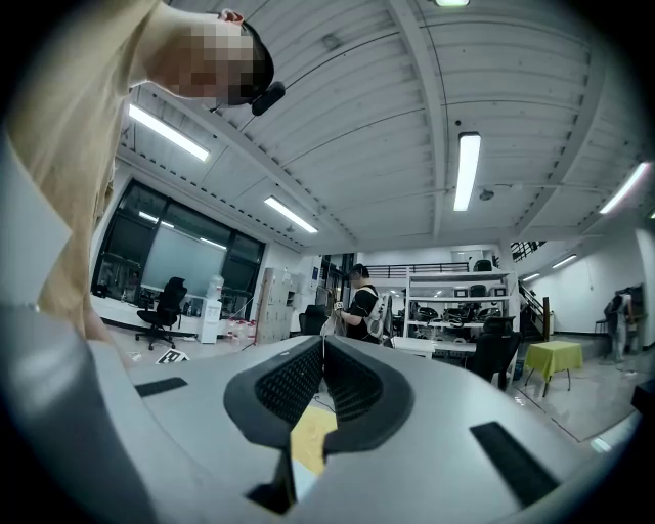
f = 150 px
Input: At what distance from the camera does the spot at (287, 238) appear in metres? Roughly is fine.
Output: 4.4
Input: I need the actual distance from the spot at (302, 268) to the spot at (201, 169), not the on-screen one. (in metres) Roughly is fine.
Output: 3.8
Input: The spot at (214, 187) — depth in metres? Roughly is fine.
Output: 2.4
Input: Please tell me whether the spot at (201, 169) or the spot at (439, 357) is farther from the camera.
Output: spot at (439, 357)
